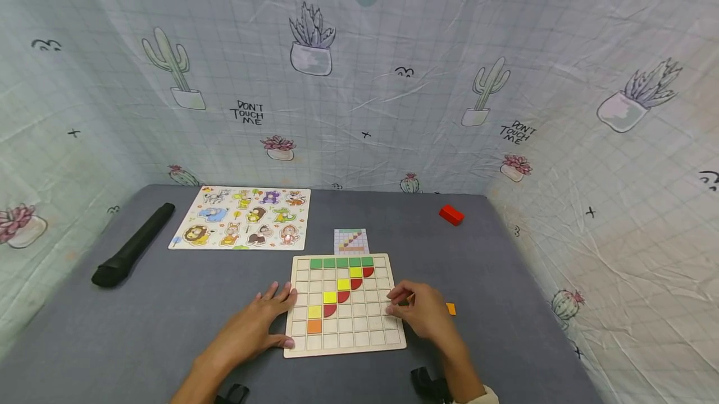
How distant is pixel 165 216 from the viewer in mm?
650

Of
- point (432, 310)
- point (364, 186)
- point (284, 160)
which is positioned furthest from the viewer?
point (364, 186)

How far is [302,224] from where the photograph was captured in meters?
0.680

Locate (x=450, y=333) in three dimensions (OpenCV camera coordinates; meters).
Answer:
(0.138, 0.223, 0.413)

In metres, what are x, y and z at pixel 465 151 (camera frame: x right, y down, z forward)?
(0.272, -0.155, 0.699)

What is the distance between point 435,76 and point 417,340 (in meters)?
0.572

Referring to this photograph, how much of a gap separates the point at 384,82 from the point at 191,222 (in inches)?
22.97

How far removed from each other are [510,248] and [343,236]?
0.441m

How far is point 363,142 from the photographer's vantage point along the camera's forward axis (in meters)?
0.656

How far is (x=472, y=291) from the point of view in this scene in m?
0.592

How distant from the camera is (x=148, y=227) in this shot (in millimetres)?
609

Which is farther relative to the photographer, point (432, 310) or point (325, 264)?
point (325, 264)

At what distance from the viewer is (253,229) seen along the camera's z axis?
0.655 m

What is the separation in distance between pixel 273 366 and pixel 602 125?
29.84 inches

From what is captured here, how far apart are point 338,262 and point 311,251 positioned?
7.0 cm

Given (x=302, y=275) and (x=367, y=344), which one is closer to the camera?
(x=367, y=344)

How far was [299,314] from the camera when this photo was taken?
0.516 metres

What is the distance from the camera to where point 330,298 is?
54.2 cm

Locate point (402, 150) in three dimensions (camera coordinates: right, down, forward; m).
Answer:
(0.107, -0.156, 0.693)

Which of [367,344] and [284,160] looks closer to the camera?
[367,344]

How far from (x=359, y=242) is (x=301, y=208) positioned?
194 millimetres

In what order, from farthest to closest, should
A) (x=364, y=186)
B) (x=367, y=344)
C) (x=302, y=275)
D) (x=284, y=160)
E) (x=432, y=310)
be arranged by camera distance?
(x=364, y=186), (x=284, y=160), (x=302, y=275), (x=367, y=344), (x=432, y=310)

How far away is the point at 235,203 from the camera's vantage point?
0.710 m
